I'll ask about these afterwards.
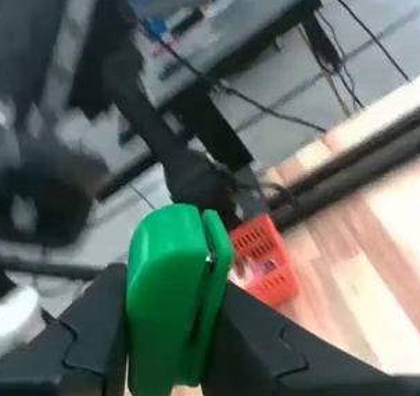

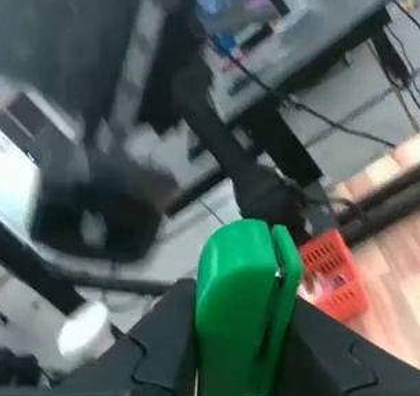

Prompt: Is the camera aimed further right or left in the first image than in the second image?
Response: right

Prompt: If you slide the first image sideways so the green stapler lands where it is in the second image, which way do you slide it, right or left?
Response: right

